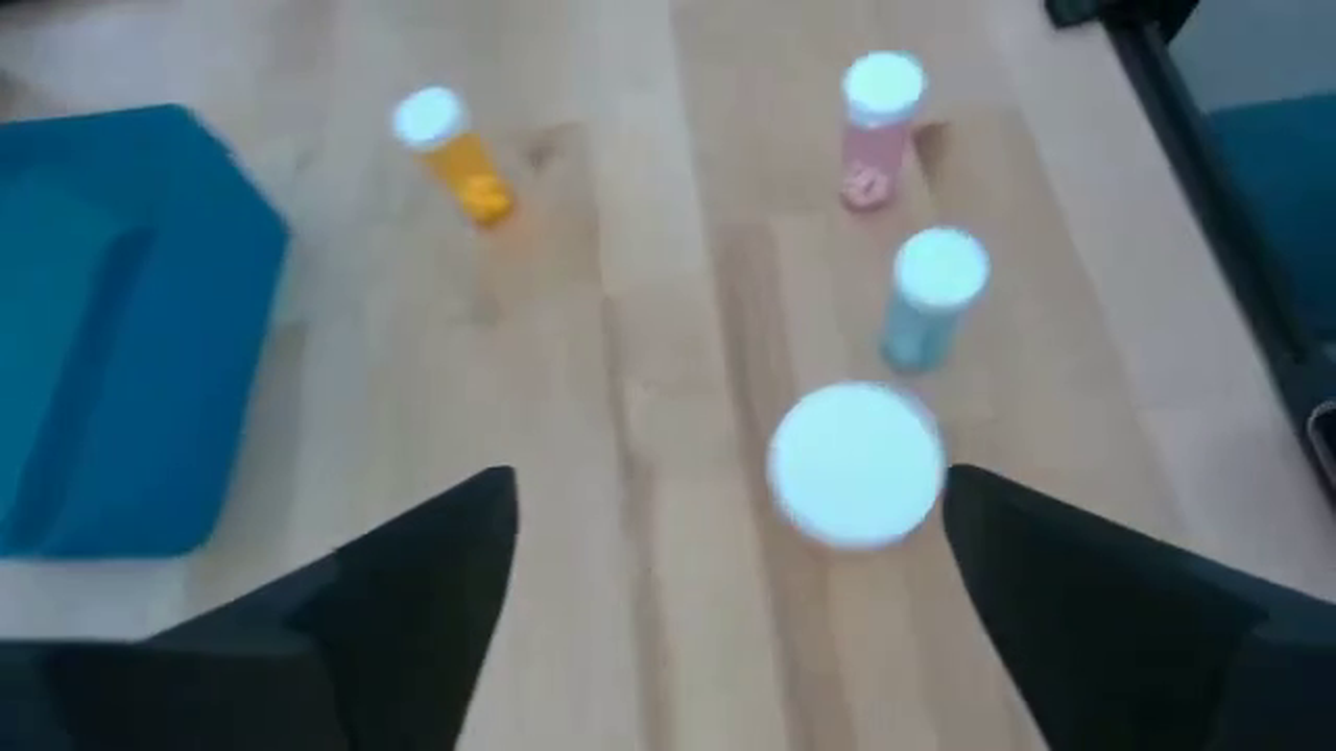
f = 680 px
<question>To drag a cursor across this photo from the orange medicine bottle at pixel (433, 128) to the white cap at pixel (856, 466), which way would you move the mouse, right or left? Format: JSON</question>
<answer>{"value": "right"}</answer>
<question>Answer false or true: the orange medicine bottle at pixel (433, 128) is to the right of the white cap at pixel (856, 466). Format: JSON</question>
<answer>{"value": "false"}</answer>
